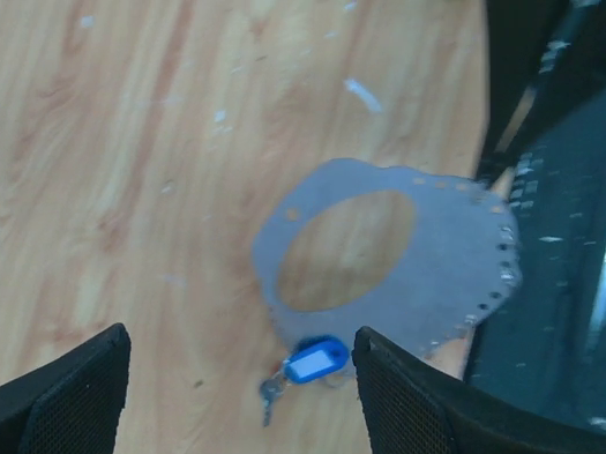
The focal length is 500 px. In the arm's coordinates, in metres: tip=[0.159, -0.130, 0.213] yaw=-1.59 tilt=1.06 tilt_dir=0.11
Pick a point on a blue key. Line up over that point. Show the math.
Blue key: pixel (319, 359)
Going straight down, the gripper lands at: (306, 349)
Offset right in the picture ≈ 0.009 m
Offset up in the picture ≈ -0.007 m
Picture right, in the arm's axes = (cos(yaw), sin(yaw)) = (cos(-1.59), sin(-1.59)) = (-0.019, -1.000)
Picture up, in the arm's axes = (-sin(yaw), cos(yaw)) = (1.000, -0.019)
Move = offset right * picture right + offset up * picture up = 0.009 * (-0.019, -1.000) + (-0.007) * (1.000, -0.019) = (-0.007, -0.009) m
New position = tip + move = (0.159, -0.130) + (-0.007, -0.009) = (0.152, -0.139) m
Length of the move = sqrt((-0.007)^2 + (-0.009)^2) = 0.011 m
Lined up to begin with (within 0.02 m)? 0.011 < 0.02, so yes
